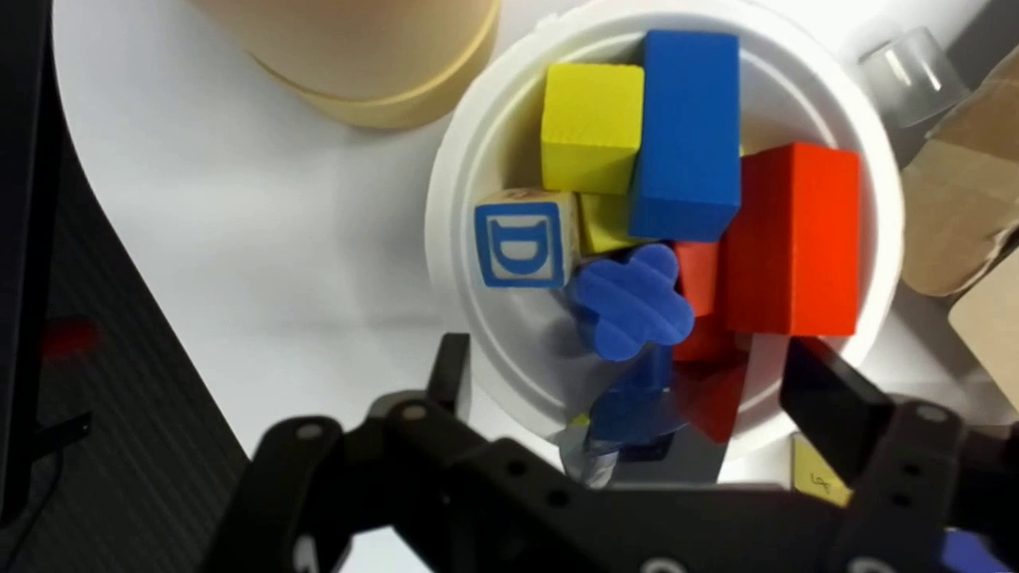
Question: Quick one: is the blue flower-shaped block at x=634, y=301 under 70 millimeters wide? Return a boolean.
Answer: True

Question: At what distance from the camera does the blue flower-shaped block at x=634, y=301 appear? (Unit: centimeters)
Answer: That's 18.6 centimeters.

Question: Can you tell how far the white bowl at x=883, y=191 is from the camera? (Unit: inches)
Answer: The depth is 7.2 inches.

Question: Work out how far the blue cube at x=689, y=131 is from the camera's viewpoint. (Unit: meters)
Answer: 0.170 meters.

